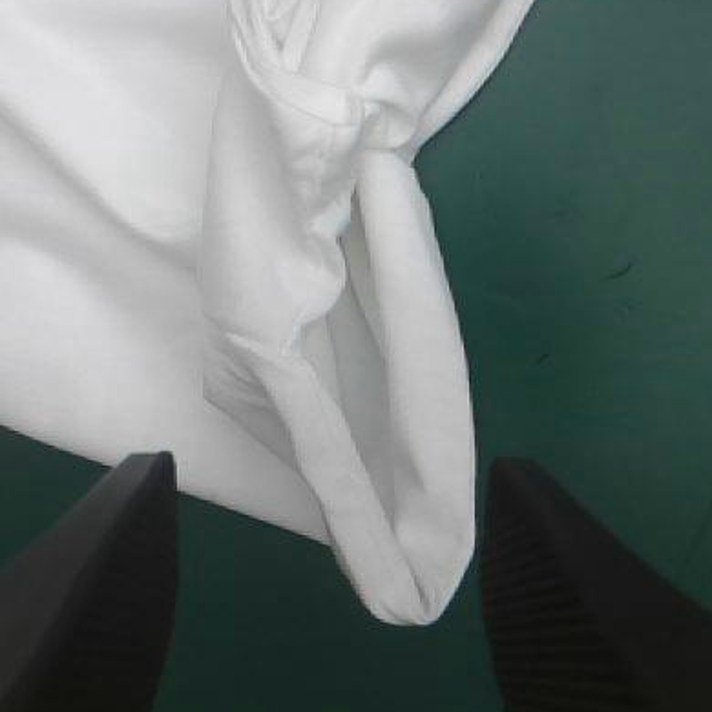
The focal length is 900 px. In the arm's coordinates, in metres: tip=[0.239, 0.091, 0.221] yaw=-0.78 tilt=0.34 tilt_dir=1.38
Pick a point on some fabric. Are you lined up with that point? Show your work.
Fabric: pixel (79, 143)
Where the gripper would land: (405, 379)
Error right in the picture ≈ -0.099 m
Error up in the picture ≈ 0.060 m
Picture right, in the arm's axes = (cos(yaw), sin(yaw)) = (cos(-0.78), sin(-0.78)) = (0.711, -0.703)
Picture up, in the arm's axes = (-sin(yaw), cos(yaw)) = (0.703, 0.711)
Move = error right * picture right + error up * picture up = -0.099 * (0.711, -0.703) + 0.060 * (0.703, 0.711) = (-0.028, 0.112) m
Target = tip + move = (0.239, 0.091) + (-0.028, 0.112) = (0.211, 0.203) m
Distance to move = sqrt((-0.028)^2 + 0.112^2) = 0.115 m
Lined up (within 0.02 m)? 0.115 >= 0.02, so no
